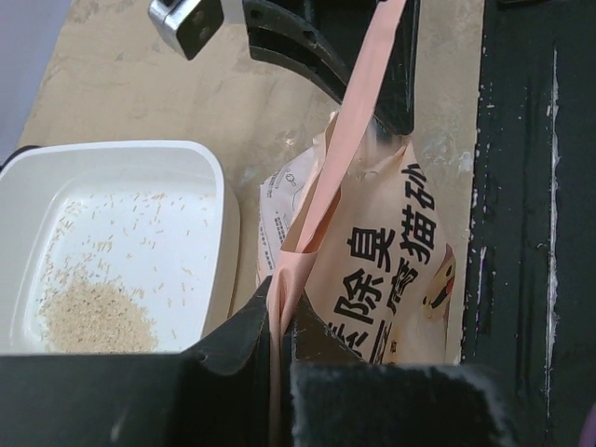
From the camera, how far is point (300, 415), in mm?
Point (300, 415) sits about 31 mm away.
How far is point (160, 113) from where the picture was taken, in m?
Estimated at 0.505 m.
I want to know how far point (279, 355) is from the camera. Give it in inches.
Roughly 3.2 in from the viewpoint.
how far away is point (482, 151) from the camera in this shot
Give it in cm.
33.7 cm.
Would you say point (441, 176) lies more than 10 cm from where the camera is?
Yes
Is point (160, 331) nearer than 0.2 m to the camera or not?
No
